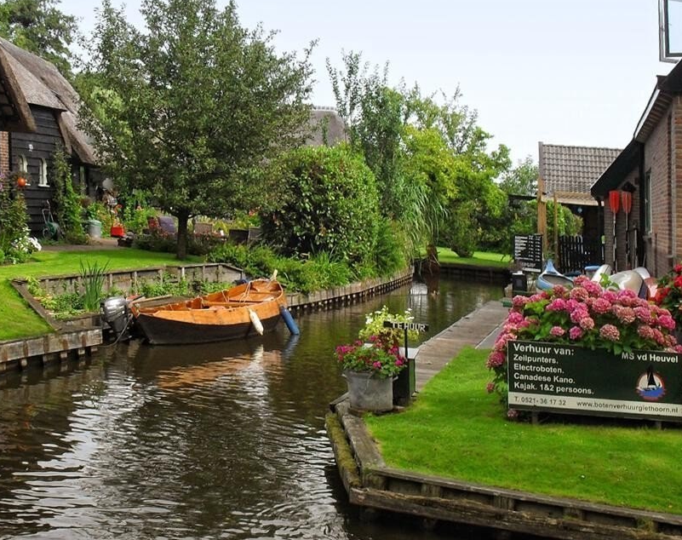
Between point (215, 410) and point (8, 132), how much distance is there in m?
18.7

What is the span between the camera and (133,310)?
19259 mm

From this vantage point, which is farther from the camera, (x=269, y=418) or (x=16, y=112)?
(x=16, y=112)

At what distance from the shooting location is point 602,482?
8342 mm

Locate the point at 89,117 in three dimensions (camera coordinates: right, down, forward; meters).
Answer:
(-7.75, -4.69, 29.08)

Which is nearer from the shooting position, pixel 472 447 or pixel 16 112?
pixel 472 447

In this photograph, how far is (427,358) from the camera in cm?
1477

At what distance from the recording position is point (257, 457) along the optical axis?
1104cm

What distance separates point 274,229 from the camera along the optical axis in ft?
103

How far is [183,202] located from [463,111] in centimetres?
3729

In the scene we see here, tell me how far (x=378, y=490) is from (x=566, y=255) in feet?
91.7

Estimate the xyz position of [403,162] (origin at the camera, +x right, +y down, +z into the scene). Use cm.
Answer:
(259, -451, 4004)

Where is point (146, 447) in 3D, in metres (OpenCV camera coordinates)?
(-2.33, 2.13, 11.42)

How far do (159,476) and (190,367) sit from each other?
7171 mm

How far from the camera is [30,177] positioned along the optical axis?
30.8 meters

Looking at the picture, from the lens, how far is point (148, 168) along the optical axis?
2780 cm

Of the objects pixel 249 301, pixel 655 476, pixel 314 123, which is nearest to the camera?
pixel 655 476

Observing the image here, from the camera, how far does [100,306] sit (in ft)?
64.8

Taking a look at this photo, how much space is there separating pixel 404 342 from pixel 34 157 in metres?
22.6

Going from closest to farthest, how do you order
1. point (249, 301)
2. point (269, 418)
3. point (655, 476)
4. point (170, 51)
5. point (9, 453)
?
1. point (655, 476)
2. point (9, 453)
3. point (269, 418)
4. point (249, 301)
5. point (170, 51)

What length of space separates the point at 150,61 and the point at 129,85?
3.78ft

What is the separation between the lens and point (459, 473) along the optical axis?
863 centimetres

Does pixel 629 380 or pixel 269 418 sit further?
pixel 269 418
